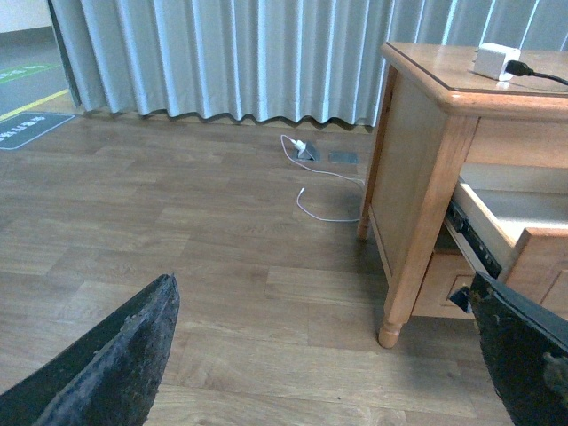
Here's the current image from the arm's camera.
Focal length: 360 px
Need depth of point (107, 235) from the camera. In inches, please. 39.6 in from the camera.
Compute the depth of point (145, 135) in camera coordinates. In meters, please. Maybe 1.686 m.
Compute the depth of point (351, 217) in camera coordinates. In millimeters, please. I'd say 1124 mm.
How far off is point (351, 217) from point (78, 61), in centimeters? It comes to 152.1 cm.
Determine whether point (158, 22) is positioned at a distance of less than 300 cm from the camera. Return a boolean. true
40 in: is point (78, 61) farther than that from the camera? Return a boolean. true
